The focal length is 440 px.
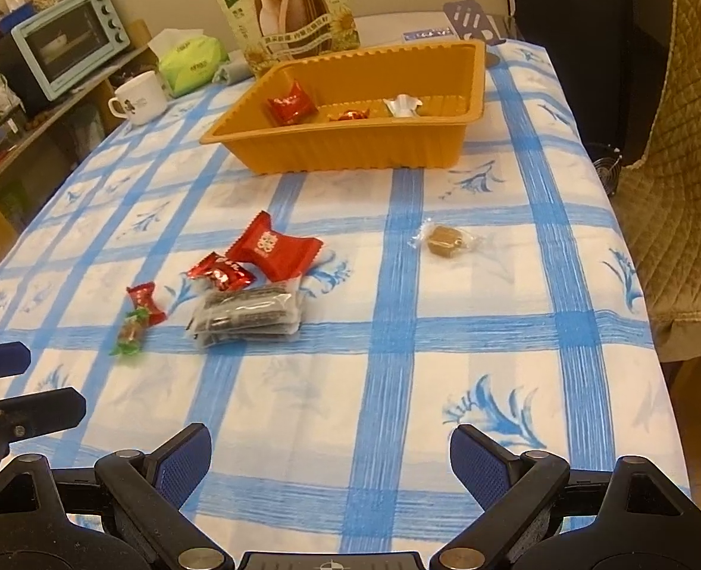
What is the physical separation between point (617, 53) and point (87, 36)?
160.1cm

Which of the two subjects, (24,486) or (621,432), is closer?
(24,486)

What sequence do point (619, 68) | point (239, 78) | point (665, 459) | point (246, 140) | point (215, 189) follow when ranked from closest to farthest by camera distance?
point (665, 459) → point (246, 140) → point (215, 189) → point (239, 78) → point (619, 68)

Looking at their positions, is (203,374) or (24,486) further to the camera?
(203,374)

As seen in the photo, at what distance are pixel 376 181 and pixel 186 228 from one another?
0.194m

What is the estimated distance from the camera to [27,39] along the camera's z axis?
3.032ft

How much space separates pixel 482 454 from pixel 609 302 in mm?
211

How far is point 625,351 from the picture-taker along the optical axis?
0.760 ft

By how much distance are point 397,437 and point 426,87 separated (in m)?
0.422

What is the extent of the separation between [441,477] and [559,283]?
0.154 metres

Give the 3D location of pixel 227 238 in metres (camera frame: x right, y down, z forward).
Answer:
(-0.113, -0.044, 0.399)

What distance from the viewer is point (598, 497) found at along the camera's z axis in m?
0.075

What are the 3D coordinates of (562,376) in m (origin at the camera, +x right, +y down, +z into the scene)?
(0.123, 0.051, 0.233)

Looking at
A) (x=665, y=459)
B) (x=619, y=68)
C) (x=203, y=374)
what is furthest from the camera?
(x=619, y=68)

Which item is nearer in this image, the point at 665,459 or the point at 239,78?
the point at 665,459

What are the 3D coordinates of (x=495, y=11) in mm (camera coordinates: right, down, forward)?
(440, -828, 1106)

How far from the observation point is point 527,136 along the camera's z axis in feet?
1.334

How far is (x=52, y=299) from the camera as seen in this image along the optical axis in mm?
417

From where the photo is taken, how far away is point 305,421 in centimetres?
25.4

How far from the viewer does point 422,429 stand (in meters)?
0.234

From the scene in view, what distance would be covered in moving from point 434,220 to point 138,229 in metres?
0.325

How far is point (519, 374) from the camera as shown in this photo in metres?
0.243

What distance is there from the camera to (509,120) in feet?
1.426
